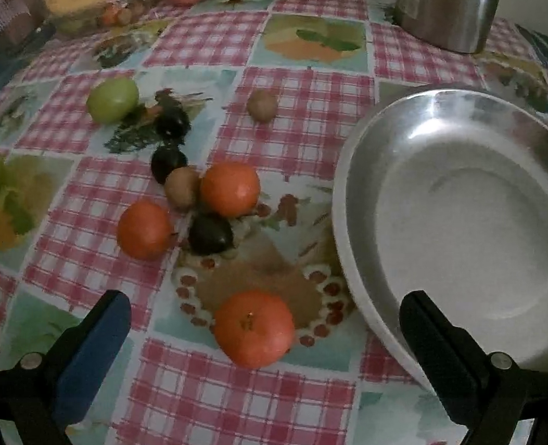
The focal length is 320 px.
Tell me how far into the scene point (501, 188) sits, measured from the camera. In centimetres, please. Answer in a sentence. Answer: The camera is separated from point (501, 188) by 19.9 cm.
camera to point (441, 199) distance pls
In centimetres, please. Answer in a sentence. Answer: The estimated depth of point (441, 199) from the camera is 19.9 cm.
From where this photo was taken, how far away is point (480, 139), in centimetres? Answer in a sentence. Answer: From the lens, point (480, 139) is about 21.5 cm away.
